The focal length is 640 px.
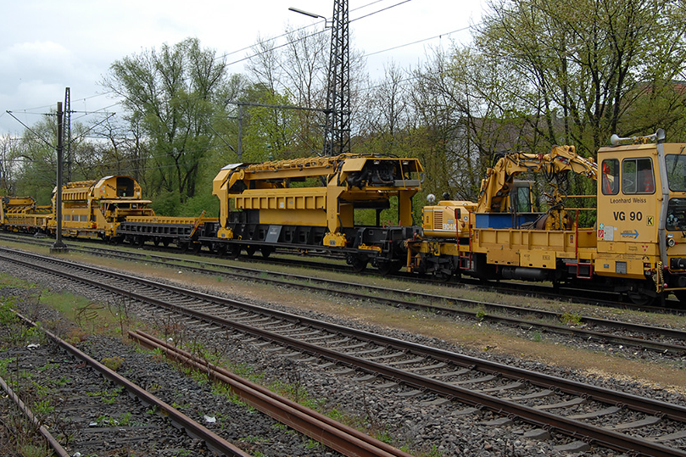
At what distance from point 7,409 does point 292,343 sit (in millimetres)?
3953

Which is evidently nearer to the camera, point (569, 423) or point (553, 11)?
point (569, 423)

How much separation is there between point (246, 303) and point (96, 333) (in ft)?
11.2

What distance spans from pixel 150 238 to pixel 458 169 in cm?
1564

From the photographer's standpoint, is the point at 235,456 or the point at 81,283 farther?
the point at 81,283

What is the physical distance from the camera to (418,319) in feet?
39.0

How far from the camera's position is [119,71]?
157 feet

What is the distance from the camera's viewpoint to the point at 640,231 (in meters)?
11.7

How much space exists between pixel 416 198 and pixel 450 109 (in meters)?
4.30

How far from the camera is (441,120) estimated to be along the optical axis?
29391mm

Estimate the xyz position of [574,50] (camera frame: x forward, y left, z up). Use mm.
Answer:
(21697, -7990, 6147)

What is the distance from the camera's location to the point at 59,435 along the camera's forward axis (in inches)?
233

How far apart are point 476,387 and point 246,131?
36554 millimetres

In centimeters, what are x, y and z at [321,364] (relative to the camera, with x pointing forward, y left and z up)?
(862, 28, -182)

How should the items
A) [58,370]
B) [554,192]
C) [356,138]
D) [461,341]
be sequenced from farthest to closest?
[356,138]
[554,192]
[461,341]
[58,370]

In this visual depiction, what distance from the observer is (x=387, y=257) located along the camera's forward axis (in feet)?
60.7

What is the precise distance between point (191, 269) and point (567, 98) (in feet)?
46.6

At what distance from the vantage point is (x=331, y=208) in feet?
65.8

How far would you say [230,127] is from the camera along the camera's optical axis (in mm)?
44872

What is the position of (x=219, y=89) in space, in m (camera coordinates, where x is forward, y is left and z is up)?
(49.32, 9.64, 10.84)

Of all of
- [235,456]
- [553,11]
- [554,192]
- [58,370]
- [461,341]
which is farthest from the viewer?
[553,11]

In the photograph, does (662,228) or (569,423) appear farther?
(662,228)

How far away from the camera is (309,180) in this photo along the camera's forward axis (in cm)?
2908
